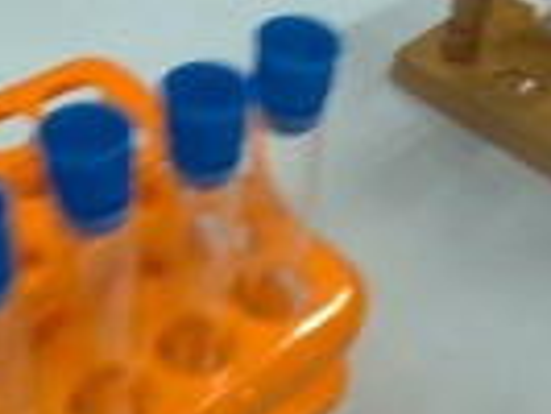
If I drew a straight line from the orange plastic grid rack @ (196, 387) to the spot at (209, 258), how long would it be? 3.3 centimeters
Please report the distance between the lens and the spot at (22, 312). 15.0 centimeters
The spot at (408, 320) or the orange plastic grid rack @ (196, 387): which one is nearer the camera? the orange plastic grid rack @ (196, 387)
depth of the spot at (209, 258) 17.9 centimeters
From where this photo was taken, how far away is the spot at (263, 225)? 19.0 centimeters
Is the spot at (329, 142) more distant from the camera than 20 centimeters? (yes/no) yes
